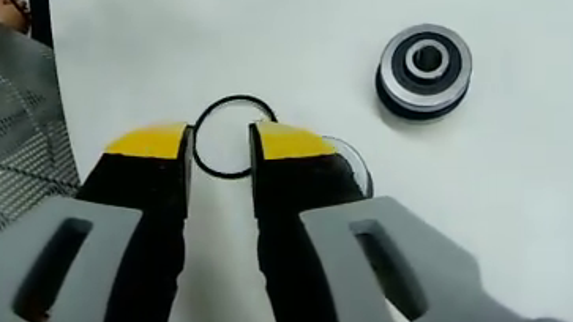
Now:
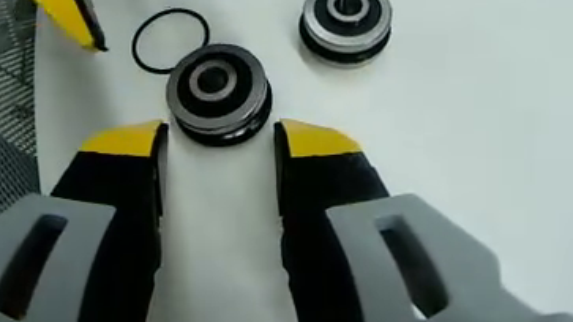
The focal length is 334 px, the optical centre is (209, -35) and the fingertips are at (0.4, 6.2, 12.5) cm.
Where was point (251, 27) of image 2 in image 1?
[319, 101]
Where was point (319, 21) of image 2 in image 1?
[399, 81]
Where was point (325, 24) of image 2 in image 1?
[406, 84]
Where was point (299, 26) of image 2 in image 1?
[376, 88]
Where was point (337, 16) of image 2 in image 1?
[417, 73]
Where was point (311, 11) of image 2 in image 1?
[389, 72]
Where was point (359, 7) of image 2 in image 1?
[438, 59]
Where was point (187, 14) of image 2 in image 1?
[243, 100]
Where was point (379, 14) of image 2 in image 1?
[460, 64]
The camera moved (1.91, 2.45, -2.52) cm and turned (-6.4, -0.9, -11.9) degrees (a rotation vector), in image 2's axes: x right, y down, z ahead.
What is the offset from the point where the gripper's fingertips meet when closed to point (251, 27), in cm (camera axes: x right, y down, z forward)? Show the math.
Same point in image 1: (319, 101)
Lens distortion: too large to triangulate
Depth by eye ≈ 17.0 cm
Right of the camera = (x − centre x) × depth / focal length = (251 − 209) × 17.0 / 334 = 2.1 cm
Down from the camera = (y − centre y) × depth / focal length = (27 − (-35)) × 17.0 / 334 = 3.2 cm
From the fingertips = (right, down, depth) − fingertips = (2.1, 3.2, 17.0) − (0.4, 6.2, 12.5) = (1.7, -3.0, 4.5) cm
Between the fingers? no
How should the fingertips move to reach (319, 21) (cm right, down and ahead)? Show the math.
Same point in image 1: (399, 81)
Lens distortion: too large to triangulate
Depth by eye ≈ 14.2 cm
Right of the camera ≈ 4.9 cm
Down from the camera ≈ 2.5 cm
From the fingertips = (right, down, depth) − fingertips = (4.9, 2.5, 14.2) − (0.4, 6.2, 12.5) = (4.5, -3.7, 1.7) cm
Between the fingers? no
